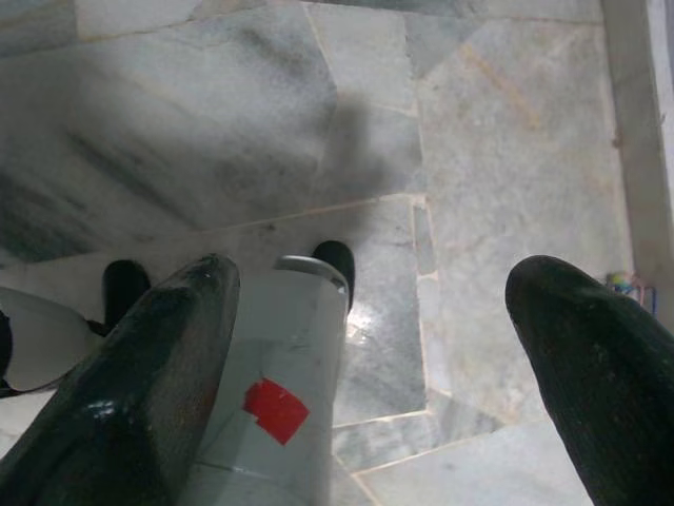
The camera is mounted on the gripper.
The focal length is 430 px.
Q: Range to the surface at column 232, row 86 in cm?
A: around 62.0cm
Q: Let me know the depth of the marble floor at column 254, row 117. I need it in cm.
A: around 62.1cm
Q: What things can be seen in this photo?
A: Two dark gripper fingers, a white cylindrical object with a red patch, another white object at the left, dark rounded tips near the floor, a small colourful item at the right, and a grey stone-tiled floor.
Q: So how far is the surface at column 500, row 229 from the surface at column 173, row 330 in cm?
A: around 62.8cm
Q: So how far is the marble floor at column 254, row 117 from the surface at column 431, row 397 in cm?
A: around 50.0cm
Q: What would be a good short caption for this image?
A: Looking down past a gripper at a stone floor
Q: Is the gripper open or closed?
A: The gripper is open, with a wide gap between its two fingers.
